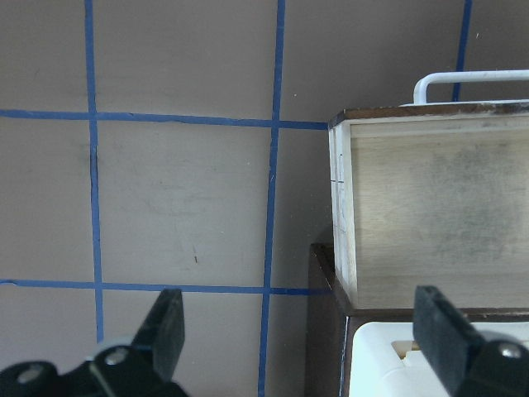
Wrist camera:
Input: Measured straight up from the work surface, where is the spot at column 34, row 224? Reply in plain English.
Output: Its height is 0.00 m.
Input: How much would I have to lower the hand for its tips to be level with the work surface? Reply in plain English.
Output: I'd estimate 0.37 m.
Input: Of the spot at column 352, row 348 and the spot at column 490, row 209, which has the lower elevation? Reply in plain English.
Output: It's the spot at column 490, row 209.
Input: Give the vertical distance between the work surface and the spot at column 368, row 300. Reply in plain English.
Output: Its height is 0.13 m.
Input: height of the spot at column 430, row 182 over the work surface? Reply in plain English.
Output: Its height is 0.12 m.
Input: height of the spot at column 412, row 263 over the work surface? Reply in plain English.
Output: Its height is 0.13 m.
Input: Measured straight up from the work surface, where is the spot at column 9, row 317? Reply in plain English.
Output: It's 0.00 m up.
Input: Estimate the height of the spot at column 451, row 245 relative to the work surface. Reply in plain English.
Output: It's 0.12 m up.
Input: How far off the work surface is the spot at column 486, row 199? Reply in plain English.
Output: Its height is 0.12 m.
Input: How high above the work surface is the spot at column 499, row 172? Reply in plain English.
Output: It's 0.11 m up.
